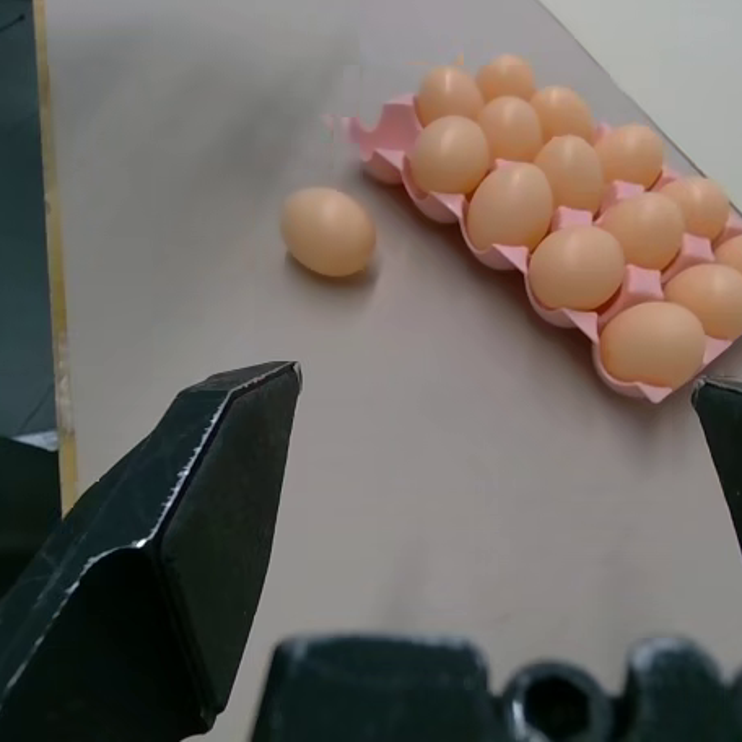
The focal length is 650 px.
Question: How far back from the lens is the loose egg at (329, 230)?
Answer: about 11.4 inches

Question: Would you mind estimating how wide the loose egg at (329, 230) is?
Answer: about 1.7 inches

